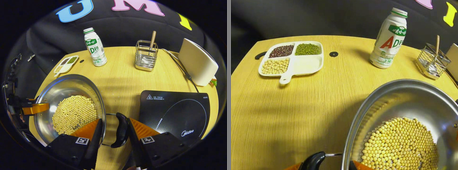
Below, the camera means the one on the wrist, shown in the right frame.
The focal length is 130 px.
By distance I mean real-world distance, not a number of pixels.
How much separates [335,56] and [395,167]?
33.1 cm

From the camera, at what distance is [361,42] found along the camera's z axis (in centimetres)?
45.6

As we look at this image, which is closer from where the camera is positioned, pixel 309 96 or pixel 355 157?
pixel 355 157

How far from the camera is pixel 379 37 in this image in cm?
28.9

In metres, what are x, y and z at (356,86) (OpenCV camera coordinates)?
(0.026, 0.003, 0.272)

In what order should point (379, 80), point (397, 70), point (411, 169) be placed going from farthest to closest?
point (397, 70) → point (379, 80) → point (411, 169)

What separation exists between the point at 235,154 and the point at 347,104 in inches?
9.23

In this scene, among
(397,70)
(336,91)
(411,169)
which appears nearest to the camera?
(411,169)

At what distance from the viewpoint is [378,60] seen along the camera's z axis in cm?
32.5

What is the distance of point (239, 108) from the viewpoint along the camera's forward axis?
0.181 metres

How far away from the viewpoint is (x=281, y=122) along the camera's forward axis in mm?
181

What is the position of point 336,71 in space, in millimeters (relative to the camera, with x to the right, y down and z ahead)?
(-18, -37, 300)

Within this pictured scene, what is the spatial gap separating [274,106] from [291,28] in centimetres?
39.0

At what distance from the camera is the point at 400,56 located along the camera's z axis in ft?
1.406

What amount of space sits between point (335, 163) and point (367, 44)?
0.444 metres

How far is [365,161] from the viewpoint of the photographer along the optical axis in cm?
15.3

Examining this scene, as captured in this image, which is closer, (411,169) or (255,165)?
(255,165)

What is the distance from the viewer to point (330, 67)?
1.019 feet

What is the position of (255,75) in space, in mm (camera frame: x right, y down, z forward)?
(-215, -38, 252)

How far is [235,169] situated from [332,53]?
0.396 meters

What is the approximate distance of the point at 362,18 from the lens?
18.86 inches

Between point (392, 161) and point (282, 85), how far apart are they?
269 millimetres

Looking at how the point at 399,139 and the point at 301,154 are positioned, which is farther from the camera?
the point at 399,139
